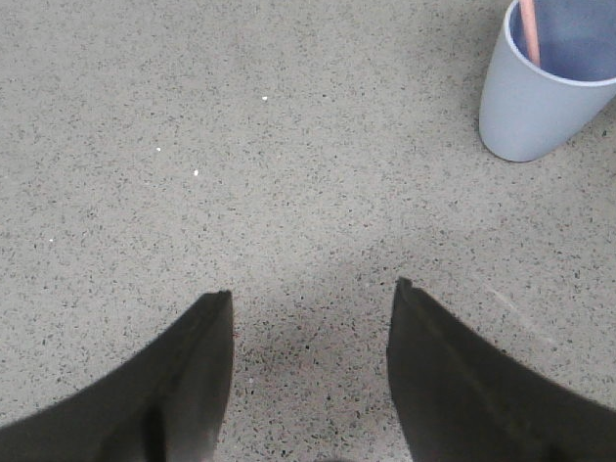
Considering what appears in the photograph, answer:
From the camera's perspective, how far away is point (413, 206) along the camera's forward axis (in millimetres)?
346

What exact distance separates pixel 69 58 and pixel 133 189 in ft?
0.490

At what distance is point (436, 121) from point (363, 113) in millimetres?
57

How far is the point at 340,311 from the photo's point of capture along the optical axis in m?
0.322

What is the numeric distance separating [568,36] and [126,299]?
0.338 metres

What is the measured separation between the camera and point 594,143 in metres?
0.356

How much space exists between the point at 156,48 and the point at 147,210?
155 millimetres

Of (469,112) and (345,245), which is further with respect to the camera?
(469,112)

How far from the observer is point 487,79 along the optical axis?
0.314 meters

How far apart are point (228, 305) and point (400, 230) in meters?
0.242

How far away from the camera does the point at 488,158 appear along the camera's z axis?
35.7cm

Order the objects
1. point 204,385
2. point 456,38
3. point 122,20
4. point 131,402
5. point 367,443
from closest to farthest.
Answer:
point 131,402, point 204,385, point 367,443, point 456,38, point 122,20

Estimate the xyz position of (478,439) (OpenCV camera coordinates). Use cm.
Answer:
(2.6, 3.2, 7.6)

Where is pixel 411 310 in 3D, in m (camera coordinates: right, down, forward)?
(0.022, 0.017, 0.105)

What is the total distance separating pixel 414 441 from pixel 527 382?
0.036m

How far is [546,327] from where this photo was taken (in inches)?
12.25

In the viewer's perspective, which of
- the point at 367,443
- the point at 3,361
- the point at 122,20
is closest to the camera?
the point at 367,443

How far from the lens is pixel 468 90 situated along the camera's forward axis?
0.380 metres

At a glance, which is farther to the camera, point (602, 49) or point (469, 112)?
point (469, 112)

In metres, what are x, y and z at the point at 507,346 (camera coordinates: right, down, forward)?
(0.126, 0.072, 0.308)

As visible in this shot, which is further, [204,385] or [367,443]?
[367,443]

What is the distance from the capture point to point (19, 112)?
1.301 ft

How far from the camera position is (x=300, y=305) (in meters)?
0.325
